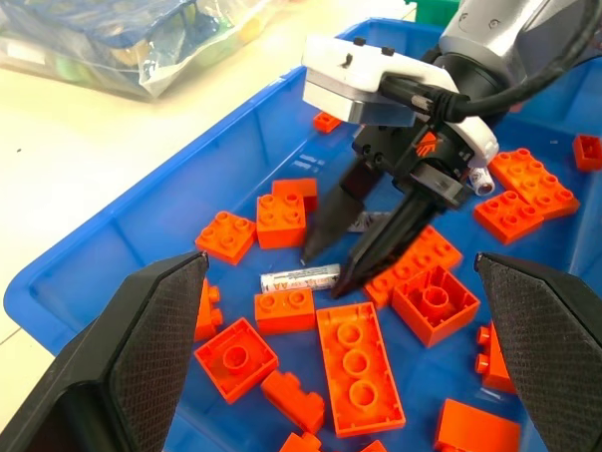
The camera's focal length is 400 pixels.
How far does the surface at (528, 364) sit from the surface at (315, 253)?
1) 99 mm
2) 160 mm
2
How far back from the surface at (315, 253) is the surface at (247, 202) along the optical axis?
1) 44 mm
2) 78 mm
1
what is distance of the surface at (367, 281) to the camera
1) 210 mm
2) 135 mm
1
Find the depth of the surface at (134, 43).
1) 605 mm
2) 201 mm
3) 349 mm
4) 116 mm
3
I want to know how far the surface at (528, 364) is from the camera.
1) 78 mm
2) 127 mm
1
